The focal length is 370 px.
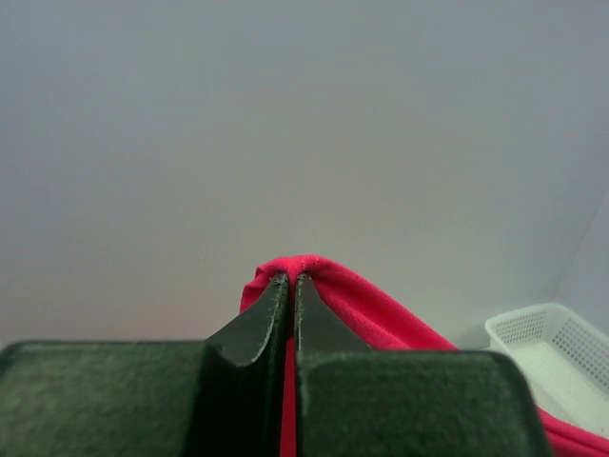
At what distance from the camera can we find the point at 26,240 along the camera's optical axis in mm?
473

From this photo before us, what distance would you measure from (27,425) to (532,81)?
0.734 m

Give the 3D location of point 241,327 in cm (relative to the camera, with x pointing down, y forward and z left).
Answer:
(2.3, 8.8, 1.7)

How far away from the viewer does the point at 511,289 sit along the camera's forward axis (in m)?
0.889

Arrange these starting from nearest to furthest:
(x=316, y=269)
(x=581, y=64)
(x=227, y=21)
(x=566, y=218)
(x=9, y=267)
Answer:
1. (x=316, y=269)
2. (x=227, y=21)
3. (x=9, y=267)
4. (x=581, y=64)
5. (x=566, y=218)

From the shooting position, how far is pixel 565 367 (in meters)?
0.896

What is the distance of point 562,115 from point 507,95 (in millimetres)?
147

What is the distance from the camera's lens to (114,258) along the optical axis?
525 millimetres

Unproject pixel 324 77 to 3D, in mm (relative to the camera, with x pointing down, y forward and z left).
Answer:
(-203, 487, -19)

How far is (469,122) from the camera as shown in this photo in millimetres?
600

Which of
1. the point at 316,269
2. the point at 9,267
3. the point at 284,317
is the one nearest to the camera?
the point at 284,317

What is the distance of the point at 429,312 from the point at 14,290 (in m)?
0.753

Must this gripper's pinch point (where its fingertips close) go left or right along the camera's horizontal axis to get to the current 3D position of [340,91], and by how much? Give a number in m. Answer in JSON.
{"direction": "right", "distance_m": 0.048}

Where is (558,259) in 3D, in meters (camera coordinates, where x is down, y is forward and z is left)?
(0.068, 0.891, -0.600)

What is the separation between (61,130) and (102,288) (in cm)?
23.5

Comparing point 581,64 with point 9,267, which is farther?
point 581,64

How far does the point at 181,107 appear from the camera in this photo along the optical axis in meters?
0.449

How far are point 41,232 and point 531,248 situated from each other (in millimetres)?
918

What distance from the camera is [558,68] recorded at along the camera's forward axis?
60.2 centimetres

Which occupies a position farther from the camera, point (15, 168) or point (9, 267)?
point (9, 267)

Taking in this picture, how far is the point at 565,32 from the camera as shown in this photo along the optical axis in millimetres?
571

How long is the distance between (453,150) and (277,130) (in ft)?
1.004

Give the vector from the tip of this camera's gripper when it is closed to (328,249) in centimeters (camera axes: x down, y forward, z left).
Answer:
(0.7, 49.5, -3.9)

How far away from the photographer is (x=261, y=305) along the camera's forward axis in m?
0.105

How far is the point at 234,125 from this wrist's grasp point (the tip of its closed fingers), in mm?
382

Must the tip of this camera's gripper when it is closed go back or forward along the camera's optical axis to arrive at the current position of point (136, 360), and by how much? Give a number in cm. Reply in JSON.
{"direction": "back", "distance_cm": 11.5}

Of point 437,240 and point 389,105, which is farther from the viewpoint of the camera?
point 437,240
